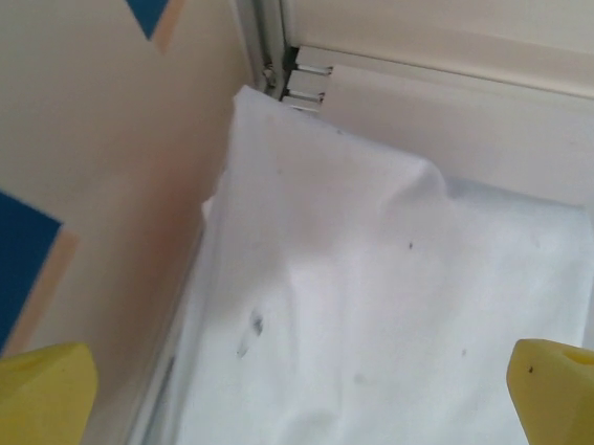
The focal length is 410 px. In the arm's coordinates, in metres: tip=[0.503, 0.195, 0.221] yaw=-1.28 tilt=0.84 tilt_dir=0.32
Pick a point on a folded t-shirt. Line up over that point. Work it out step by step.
Folded t-shirt: at (398, 304)
Spot straight below the gripper: (308, 369)
Error right in the picture: about 0.042 m
Error up in the picture: about 0.027 m
Picture right, in the arm's axes = (cos(yaw), sin(yaw)) = (cos(-1.28), sin(-1.28)) = (0.287, -0.958)
Picture up, in the arm's axes = (-sin(yaw), cos(yaw)) = (0.958, 0.287)
Move = error right * picture right + error up * picture up = 0.042 * (0.287, -0.958) + 0.027 * (0.958, 0.287) = (0.038, -0.032) m
New position = tip + move = (0.503, 0.195) + (0.038, -0.032) = (0.541, 0.163) m
Distance to move = sqrt(0.038^2 + (-0.032)^2) = 0.050 m
Lined up before the move (within 0.02 m)? 0.050 >= 0.02, so no
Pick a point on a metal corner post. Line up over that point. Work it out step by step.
Metal corner post: at (272, 31)
Spot straight below the gripper: (308, 369)
Error right in the picture: about -0.027 m
Error up in the picture: about 0.282 m
Picture right, in the arm's axes = (cos(yaw), sin(yaw)) = (cos(-1.28), sin(-1.28)) = (0.287, -0.958)
Picture up, in the arm's axes = (-sin(yaw), cos(yaw)) = (0.958, 0.287)
Move = error right * picture right + error up * picture up = -0.027 * (0.287, -0.958) + 0.282 * (0.958, 0.287) = (0.262, 0.107) m
New position = tip + move = (0.503, 0.195) + (0.262, 0.107) = (0.765, 0.302) m
Distance to move = sqrt(0.262^2 + 0.107^2) = 0.283 m
Lined up before the move (within 0.02 m)? 0.283 >= 0.02, so no
